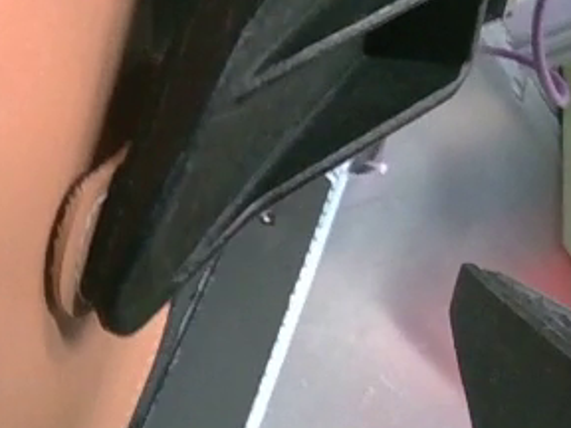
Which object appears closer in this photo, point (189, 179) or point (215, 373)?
point (189, 179)

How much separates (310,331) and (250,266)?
60mm

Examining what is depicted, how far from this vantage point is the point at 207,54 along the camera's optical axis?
10.3cm

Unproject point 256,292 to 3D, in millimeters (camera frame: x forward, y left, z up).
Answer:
(474, 17, -43)

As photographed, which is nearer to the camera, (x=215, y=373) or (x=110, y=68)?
(x=110, y=68)

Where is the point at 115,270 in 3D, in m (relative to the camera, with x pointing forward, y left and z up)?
(0.106, 0.021, -0.007)

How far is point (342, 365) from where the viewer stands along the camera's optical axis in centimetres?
52.1

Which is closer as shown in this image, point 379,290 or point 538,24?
point 379,290

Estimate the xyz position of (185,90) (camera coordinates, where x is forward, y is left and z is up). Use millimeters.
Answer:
(103, 12, 15)

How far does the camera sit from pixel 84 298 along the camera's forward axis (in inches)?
4.28

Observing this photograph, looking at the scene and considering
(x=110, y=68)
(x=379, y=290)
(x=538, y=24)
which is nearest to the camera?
(x=110, y=68)

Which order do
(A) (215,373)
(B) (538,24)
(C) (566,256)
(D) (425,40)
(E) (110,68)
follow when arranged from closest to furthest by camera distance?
(E) (110,68) → (D) (425,40) → (A) (215,373) → (B) (538,24) → (C) (566,256)

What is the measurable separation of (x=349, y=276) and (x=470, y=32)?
414mm

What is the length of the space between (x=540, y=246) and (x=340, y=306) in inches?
12.70

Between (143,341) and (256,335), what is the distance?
0.319 meters

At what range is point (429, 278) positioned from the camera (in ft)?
2.056

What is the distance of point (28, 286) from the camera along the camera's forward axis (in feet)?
0.307

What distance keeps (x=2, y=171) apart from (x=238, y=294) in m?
0.384

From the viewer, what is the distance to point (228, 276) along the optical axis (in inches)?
18.11

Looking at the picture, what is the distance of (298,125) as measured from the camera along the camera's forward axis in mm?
133

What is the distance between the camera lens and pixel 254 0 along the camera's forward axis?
0.102 m

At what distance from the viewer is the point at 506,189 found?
2.512 feet

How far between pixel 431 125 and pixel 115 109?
594 mm
